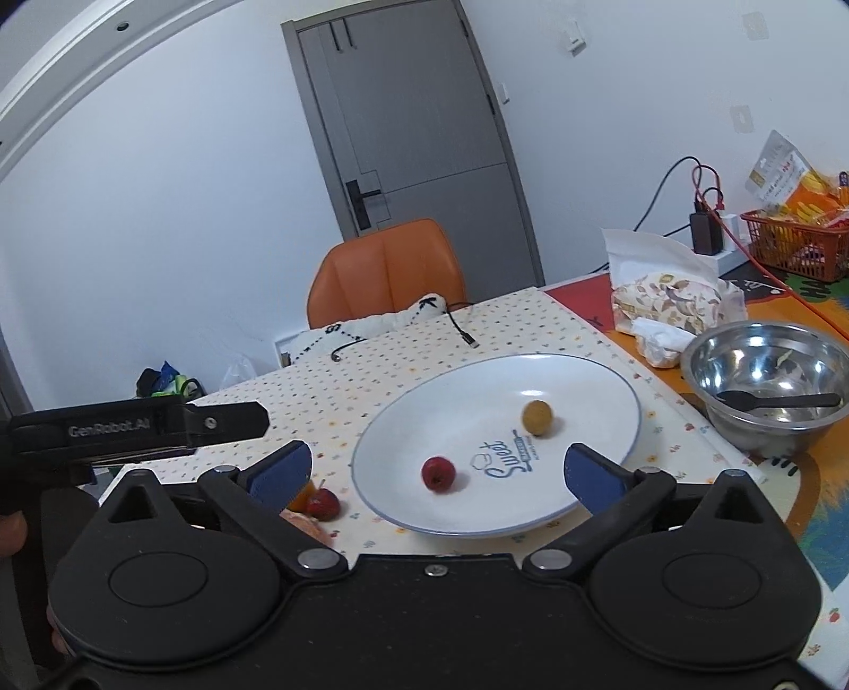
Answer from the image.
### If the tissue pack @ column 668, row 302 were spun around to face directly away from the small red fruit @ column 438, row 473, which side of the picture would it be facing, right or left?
right

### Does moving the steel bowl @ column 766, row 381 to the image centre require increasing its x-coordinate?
no

